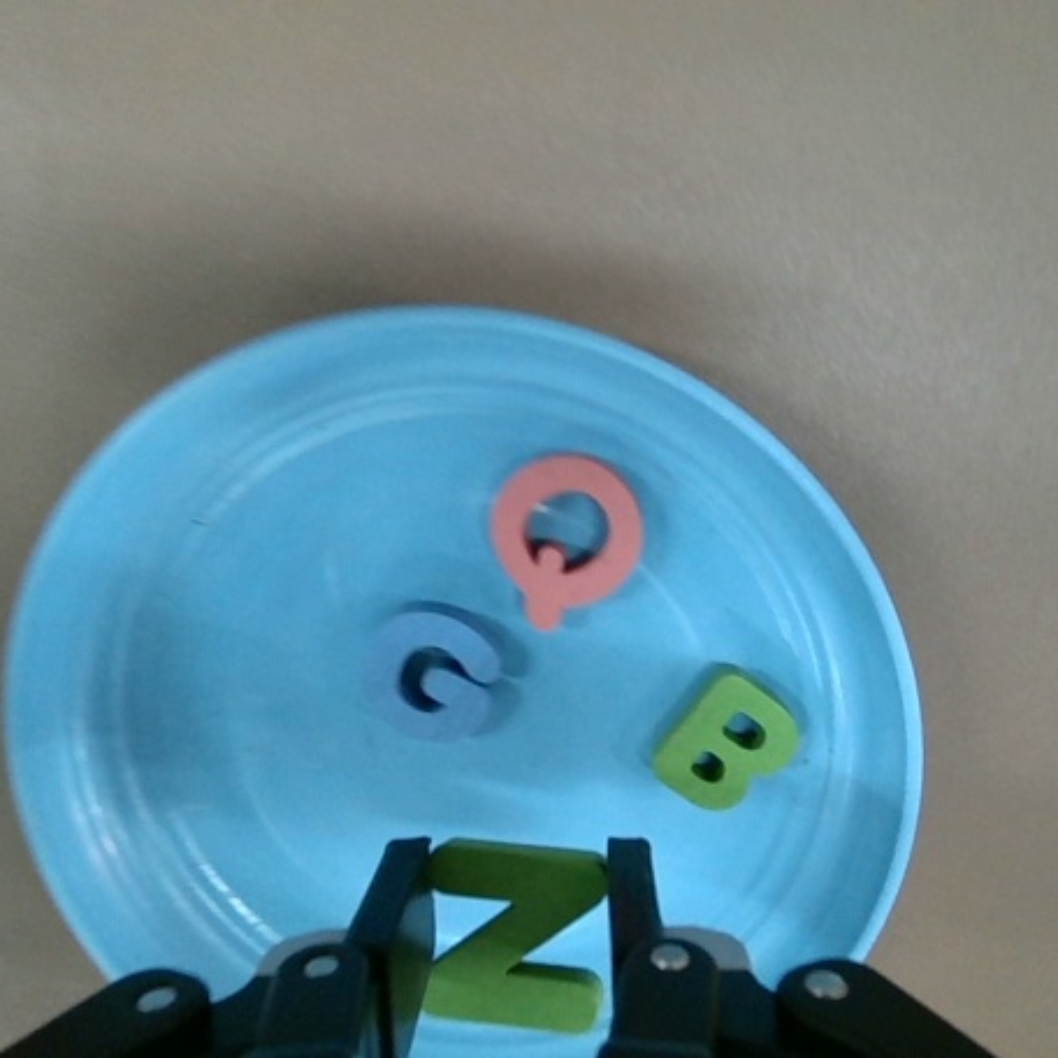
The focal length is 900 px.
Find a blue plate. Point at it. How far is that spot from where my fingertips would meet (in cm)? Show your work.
Where the fingertips would meet: at (517, 887), depth ≈ 16.4 cm
Blue plate: at (212, 783), depth ≈ 21.3 cm
Ahead = object depth - fingertip depth = 21.3 - 16.4 = 4.9 cm
Right of the fingertips ≈ -7.6 cm
Down from the fingertips ≈ -0.7 cm
Total distance = √(ahead² + right² + down²) = √(4.9² + (-7.6)² + (-0.7)²) = 9.1 cm
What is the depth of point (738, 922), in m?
0.21
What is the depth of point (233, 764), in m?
0.21
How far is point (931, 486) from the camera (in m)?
0.20
